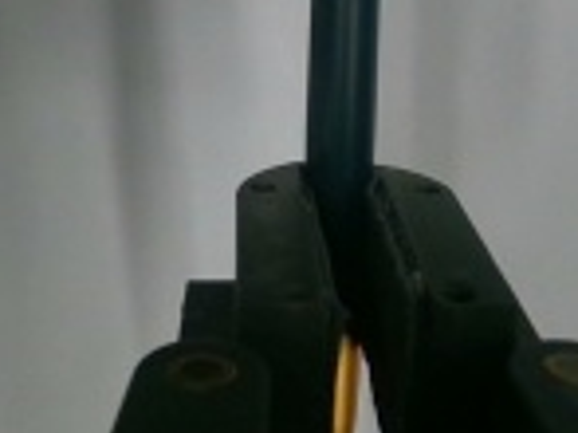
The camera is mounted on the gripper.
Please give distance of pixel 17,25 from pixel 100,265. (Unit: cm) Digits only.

5.1

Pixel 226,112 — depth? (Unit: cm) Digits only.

16.8

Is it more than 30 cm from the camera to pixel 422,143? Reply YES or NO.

NO.

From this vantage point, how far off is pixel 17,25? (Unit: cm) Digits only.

16.2

